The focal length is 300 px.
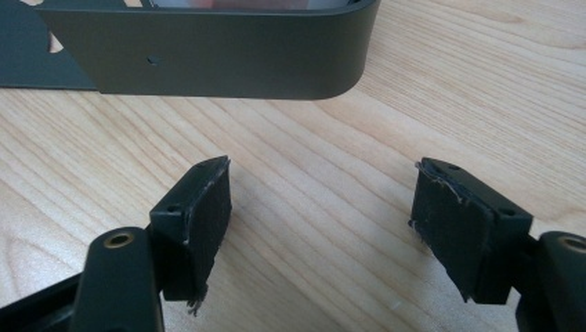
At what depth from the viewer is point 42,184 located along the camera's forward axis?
11.2 cm

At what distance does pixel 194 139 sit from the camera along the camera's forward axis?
4.81 inches

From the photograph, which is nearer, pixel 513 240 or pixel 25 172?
pixel 513 240

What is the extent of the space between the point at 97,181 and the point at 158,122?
0.107 ft

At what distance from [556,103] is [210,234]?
0.503ft

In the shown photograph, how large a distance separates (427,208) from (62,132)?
142 mm

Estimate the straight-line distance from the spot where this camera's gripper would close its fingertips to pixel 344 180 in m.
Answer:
0.011

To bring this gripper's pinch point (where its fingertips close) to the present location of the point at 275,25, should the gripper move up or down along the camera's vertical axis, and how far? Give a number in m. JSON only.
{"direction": "up", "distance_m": 0.054}

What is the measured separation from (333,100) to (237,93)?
4.2 cm

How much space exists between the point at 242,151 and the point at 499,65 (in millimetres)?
127

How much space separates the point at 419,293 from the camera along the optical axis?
0.094 metres

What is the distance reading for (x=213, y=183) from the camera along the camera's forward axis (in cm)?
7.1

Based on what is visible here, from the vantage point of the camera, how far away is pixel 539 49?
147 millimetres

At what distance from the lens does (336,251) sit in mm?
100

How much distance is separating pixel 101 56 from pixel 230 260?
91 millimetres

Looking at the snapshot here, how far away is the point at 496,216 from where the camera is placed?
61 mm

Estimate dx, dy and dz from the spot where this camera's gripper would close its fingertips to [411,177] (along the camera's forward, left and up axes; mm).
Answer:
(1, -36, 2)

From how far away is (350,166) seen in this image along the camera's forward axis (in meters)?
0.116

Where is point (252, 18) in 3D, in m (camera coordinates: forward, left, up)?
(0.098, 0.013, 0.048)

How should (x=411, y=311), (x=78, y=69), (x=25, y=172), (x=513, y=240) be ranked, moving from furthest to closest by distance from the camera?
(x=78, y=69) > (x=25, y=172) > (x=411, y=311) > (x=513, y=240)

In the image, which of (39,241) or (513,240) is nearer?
(513,240)

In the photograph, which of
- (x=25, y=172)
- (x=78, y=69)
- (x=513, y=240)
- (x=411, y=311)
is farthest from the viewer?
(x=78, y=69)

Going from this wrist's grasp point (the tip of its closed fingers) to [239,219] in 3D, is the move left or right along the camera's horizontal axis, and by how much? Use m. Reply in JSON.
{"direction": "left", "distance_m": 0.027}

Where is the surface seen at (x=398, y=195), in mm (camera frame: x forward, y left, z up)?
(110, -39, -11)

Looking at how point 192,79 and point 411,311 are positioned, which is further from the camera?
point 192,79

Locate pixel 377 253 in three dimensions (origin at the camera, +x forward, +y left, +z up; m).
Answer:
(0.100, -0.028, -0.029)

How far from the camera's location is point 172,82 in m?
0.125
